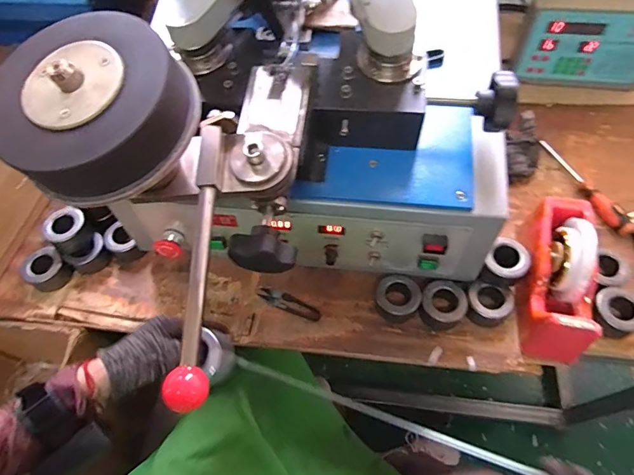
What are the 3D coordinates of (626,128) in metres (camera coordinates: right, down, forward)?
(0.551, -0.194, 0.744)

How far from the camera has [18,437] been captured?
384mm

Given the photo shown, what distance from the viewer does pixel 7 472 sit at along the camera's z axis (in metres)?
0.384

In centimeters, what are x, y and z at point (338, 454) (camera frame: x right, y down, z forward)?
(3.5, 36.0, 69.2)

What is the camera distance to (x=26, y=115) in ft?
0.899

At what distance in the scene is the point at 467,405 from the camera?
3.520 feet

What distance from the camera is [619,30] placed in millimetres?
702

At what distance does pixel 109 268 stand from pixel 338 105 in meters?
0.452

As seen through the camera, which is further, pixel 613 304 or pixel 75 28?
pixel 613 304

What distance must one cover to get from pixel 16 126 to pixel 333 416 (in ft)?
2.155

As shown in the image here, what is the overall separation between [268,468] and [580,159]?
27.94 inches

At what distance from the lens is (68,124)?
0.876 feet

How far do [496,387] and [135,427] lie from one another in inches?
35.66

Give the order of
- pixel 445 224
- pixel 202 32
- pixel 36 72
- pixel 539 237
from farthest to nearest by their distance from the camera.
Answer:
pixel 539 237, pixel 445 224, pixel 202 32, pixel 36 72

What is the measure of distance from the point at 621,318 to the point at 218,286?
0.559 metres

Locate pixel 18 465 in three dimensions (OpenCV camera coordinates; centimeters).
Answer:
(-27.9, 21.3, 39.1)

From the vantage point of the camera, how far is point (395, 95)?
0.446m

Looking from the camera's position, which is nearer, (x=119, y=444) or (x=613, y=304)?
(x=613, y=304)

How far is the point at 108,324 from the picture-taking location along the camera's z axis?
621 mm

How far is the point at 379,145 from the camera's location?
0.499 m

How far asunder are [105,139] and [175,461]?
19.57 inches

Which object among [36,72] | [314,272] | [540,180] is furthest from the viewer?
[540,180]
